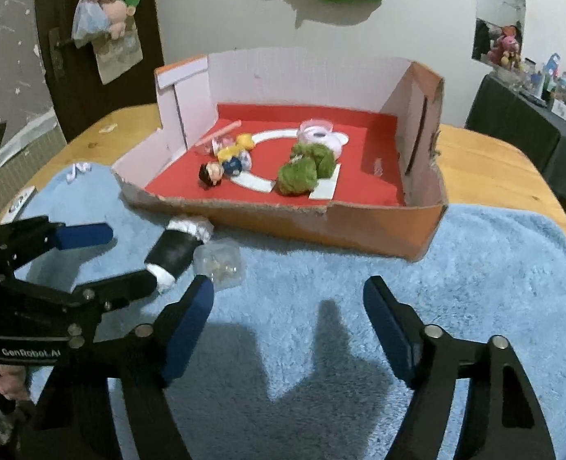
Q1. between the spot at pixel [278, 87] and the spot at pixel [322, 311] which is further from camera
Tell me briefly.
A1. Probably the spot at pixel [278, 87].

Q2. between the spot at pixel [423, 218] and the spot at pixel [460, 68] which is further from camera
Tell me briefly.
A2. Probably the spot at pixel [460, 68].

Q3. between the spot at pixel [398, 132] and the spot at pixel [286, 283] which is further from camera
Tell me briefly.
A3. Probably the spot at pixel [398, 132].

